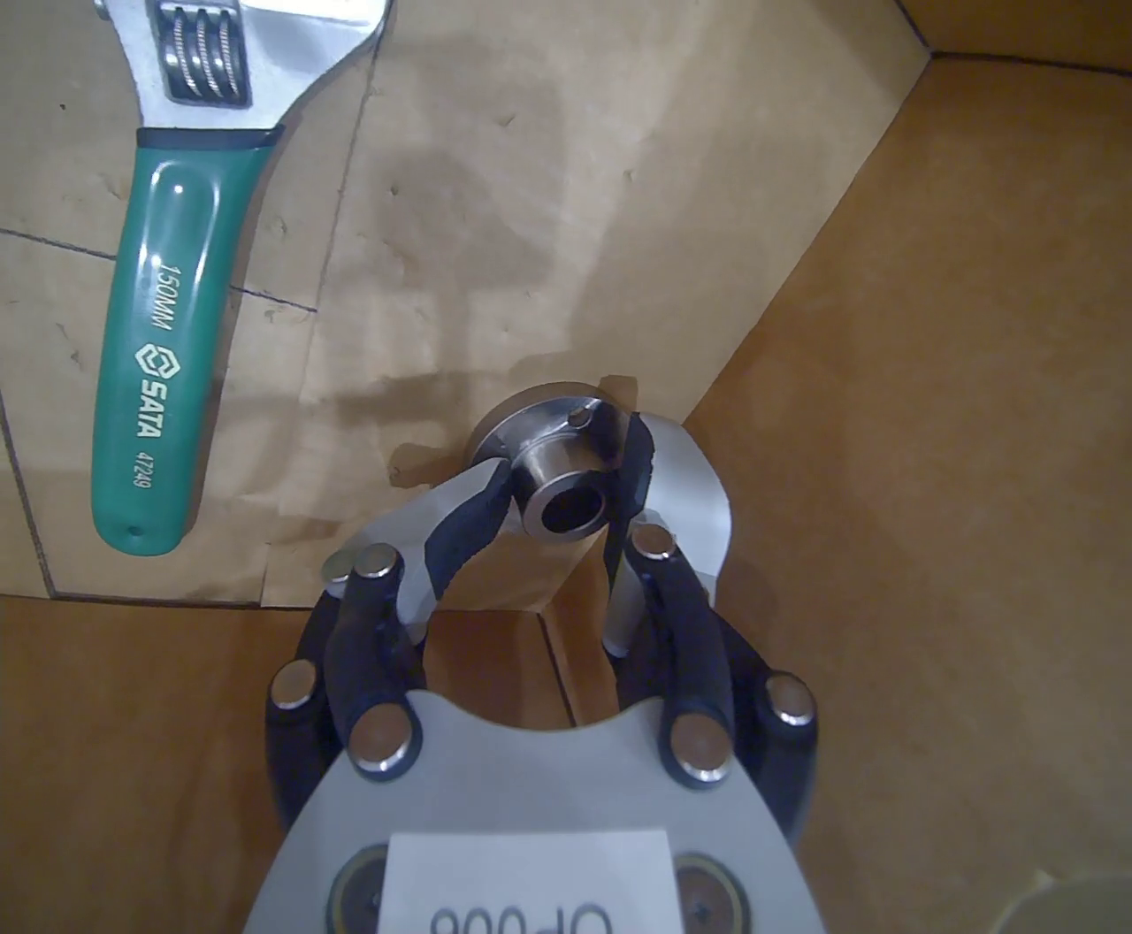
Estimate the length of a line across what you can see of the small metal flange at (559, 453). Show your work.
Actual size ≈ 4.0 cm
Edges: (511, 398), (606, 506)
Apparent size = √((606 - 511)² + (506 - 398)²) = 144 px
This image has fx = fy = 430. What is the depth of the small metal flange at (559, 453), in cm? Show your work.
Distance = focal length · actual size / apparent size = 430 · 4.0 / 144 = 11.9 cm
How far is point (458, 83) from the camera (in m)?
0.071
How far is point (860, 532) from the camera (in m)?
0.092
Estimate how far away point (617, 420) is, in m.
0.125
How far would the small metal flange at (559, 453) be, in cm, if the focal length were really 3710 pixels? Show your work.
Distance = focal length · actual size / apparent size = 3710 · 4.0 / 144 = 103.1 cm
